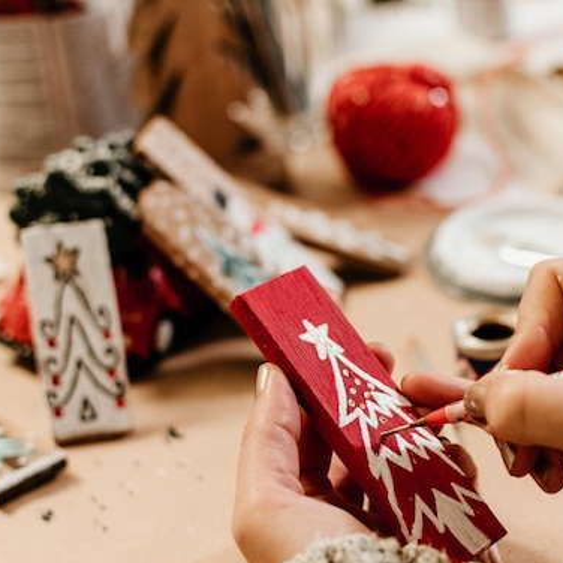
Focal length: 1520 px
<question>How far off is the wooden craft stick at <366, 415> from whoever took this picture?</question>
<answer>approximately 56.9 cm</answer>
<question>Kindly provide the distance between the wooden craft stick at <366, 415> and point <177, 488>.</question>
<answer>approximately 11.2 cm</answer>
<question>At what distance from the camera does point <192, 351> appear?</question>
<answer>approximately 74.6 cm</answer>
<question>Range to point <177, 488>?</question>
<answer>approximately 63.8 cm</answer>
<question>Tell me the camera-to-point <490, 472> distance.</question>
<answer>approximately 64.5 cm</answer>
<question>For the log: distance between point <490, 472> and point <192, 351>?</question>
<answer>approximately 17.9 cm</answer>
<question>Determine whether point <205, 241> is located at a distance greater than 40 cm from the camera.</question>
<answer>yes</answer>
